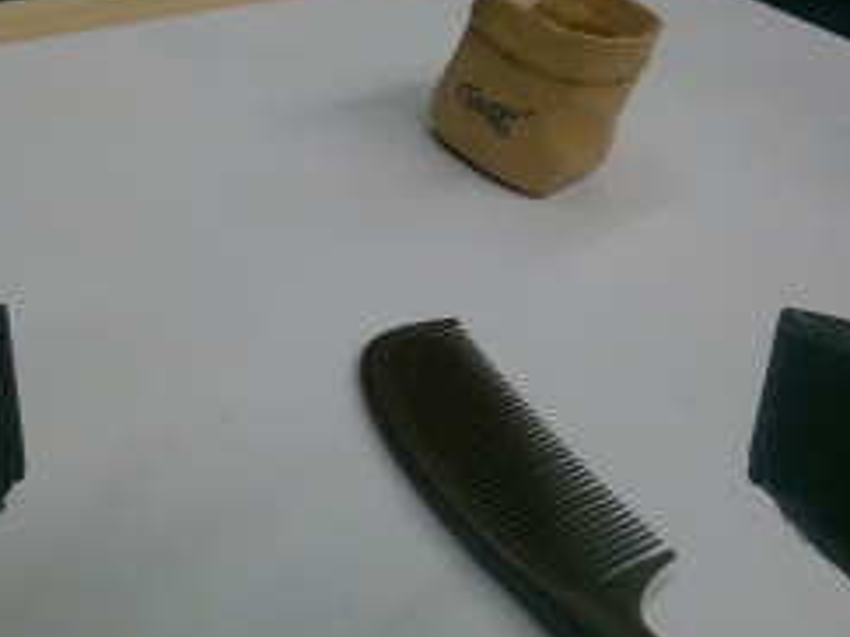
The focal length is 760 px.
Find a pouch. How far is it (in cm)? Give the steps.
Position in the image: (543, 82)
Edge pixels: (467, 22), (629, 97)
Size in the image = √((629 - 467)² + (97 - 22)²) = 179 px
Actual size ≈ 7.6 cm
Depth = focal length × actual size / size in the image = 760 × 7.6 / 179 = 32.3 cm
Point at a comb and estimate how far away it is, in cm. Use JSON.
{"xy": [529, 502], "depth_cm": 22.0}
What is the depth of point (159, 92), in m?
0.367
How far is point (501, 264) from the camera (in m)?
0.309
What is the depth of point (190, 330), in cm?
25.6
